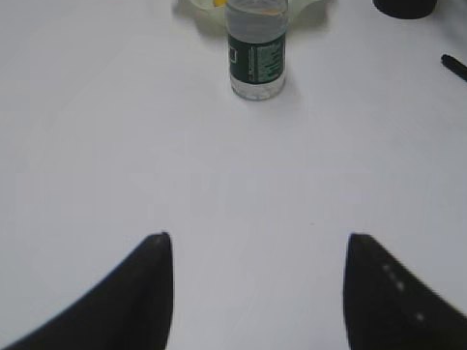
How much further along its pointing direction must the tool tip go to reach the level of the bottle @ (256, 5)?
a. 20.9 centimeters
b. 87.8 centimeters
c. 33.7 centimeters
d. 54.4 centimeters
c.
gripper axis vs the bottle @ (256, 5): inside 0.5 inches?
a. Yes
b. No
b.
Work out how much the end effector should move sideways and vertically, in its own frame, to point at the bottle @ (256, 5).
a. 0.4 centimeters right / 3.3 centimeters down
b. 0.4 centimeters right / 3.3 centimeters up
b.
